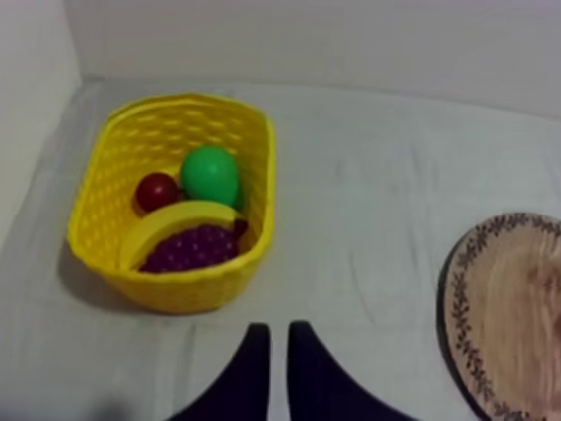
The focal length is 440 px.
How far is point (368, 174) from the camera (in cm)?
53.4
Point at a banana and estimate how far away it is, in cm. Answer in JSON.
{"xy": [184, 215], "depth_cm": 44.3}
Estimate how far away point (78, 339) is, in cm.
40.7
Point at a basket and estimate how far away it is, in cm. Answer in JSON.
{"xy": [160, 125], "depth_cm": 47.4}
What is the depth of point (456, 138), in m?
0.57
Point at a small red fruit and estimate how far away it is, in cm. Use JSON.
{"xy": [157, 192], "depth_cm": 45.0}
